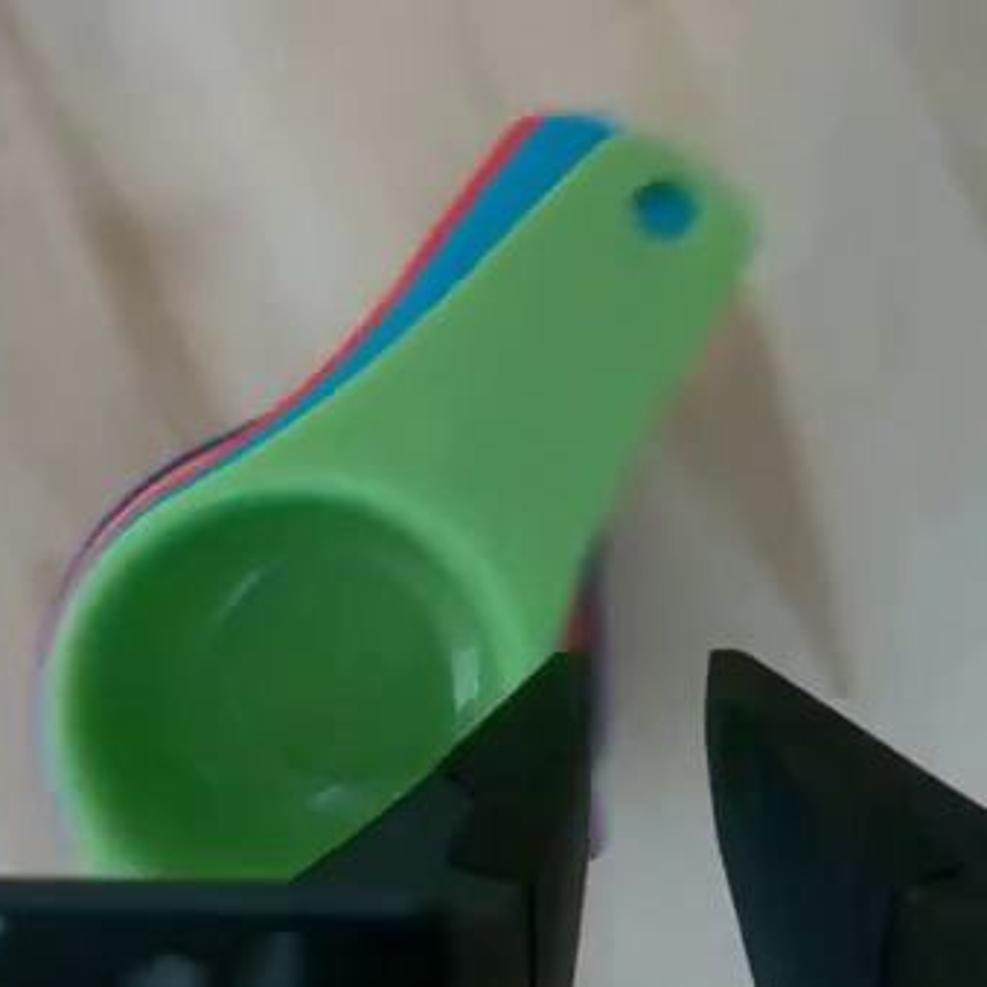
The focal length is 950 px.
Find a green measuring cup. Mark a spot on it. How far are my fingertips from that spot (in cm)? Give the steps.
Where the fingertips would meet: at (661, 697), depth ≈ 11.0 cm
Green measuring cup: at (318, 612), depth ≈ 14.1 cm
Ahead = object depth - fingertip depth = 14.1 - 11.0 = 3.1 cm
Right of the fingertips ≈ -4.8 cm
Down from the fingertips ≈ -0.7 cm
Total distance = √(ahead² + right² + down²) = √(3.1² + (-4.8)² + (-0.7)²) = 5.8 cm
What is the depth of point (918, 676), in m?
0.202
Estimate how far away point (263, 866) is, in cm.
13.5
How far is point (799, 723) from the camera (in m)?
0.085
